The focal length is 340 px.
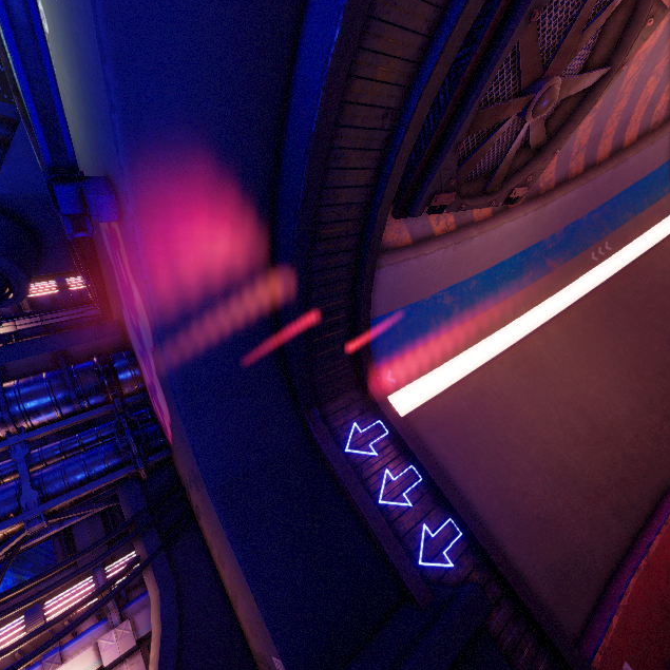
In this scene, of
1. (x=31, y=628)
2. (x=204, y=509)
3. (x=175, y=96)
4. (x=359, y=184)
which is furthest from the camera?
(x=31, y=628)

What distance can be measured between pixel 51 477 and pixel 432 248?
1282 cm

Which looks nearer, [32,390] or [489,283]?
[32,390]

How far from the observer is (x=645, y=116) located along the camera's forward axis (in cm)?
1413

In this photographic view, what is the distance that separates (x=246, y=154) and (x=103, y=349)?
9.57m

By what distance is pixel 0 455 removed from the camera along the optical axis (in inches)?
490

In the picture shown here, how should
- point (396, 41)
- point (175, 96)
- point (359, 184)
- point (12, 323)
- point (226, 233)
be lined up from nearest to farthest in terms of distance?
point (175, 96) < point (396, 41) < point (226, 233) < point (359, 184) < point (12, 323)

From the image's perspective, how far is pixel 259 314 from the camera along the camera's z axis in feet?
25.1

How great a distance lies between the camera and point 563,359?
13134 mm

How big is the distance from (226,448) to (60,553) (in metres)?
9.82

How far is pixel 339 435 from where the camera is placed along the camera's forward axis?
8.71m

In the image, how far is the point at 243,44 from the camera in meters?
4.57

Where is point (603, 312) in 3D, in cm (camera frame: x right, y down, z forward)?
(1153, -95, 1455)

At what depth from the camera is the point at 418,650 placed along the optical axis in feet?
19.7

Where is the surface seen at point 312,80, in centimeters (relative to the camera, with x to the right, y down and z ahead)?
(-32, -370, 490)

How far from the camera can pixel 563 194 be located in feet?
43.9

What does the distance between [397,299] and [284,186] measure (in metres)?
5.28

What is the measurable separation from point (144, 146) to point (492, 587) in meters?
10.7

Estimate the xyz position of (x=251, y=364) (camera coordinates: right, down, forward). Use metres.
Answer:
(-1.94, 0.69, 7.87)

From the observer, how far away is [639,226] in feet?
53.2

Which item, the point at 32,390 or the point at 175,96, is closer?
the point at 175,96

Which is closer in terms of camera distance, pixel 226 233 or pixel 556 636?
pixel 226 233

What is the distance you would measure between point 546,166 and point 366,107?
7193 millimetres
